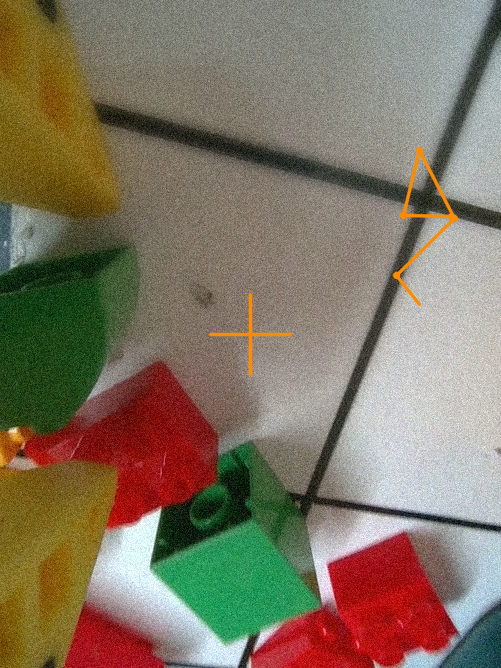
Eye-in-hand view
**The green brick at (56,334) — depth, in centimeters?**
Close to 7.7 cm.

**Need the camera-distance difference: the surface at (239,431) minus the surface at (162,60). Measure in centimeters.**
It's 3.9 cm farther away.

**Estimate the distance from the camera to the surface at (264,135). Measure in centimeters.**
About 9.5 cm.

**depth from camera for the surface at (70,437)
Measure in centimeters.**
The depth is 10.5 cm.

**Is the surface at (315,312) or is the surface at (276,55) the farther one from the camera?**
The surface at (315,312) is the farther one.

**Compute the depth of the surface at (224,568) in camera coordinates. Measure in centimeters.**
That's 10.6 cm.

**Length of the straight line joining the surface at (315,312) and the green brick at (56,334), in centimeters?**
Approximately 6.5 cm.

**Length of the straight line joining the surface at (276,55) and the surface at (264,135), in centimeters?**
The distance is about 1.6 cm.

